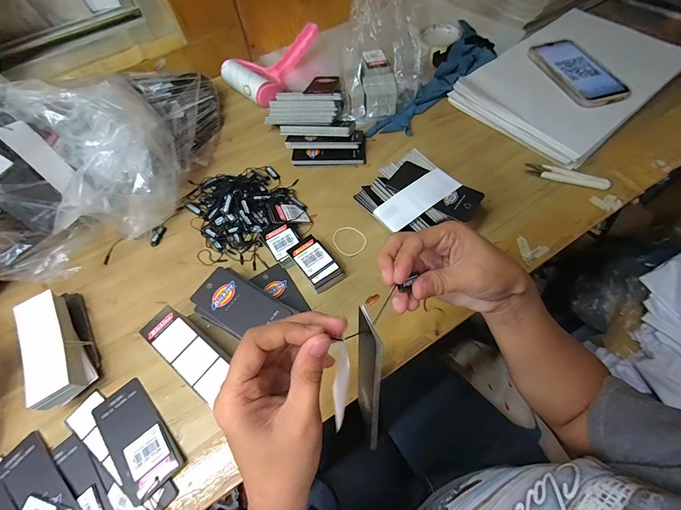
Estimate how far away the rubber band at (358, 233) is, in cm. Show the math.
Edges: (332, 241), (367, 241)
Real span ≈ 4.5 cm
Span in the image = 367 − 332 = 35 px
Focal length ≈ 320 px
Depth = focal length × real span ÷ span in the image = 320 × 4.5 ÷ 35 = 41.1 cm
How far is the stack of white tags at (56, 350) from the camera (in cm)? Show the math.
Edges: (47, 289), (63, 405)
Real span ≈ 12.6 cm
Span in the image = √((63 − 47)² + (405 − 289)²) = 117 px
Depth = focal length × real span ÷ span in the image = 320 × 12.6 ÷ 117 = 34.5 cm
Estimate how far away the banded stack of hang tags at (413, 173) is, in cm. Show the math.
Edges: (383, 166), (468, 222)
Real span ≈ 12.9 cm
Span in the image = √((468 − 383)² + (222 − 166)²) = 102 px
Depth = focal length × real span ÷ span in the image = 320 × 12.9 ÷ 102 = 40.5 cm
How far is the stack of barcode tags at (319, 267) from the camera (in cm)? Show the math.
Edges: (301, 241), (333, 285)
Real span ≈ 6.6 cm
Span in the image = √((333 − 301)² + (285 − 241)²) = 54 px
Depth = focal length × real span ÷ span in the image = 320 × 6.6 ÷ 54 = 39.1 cm
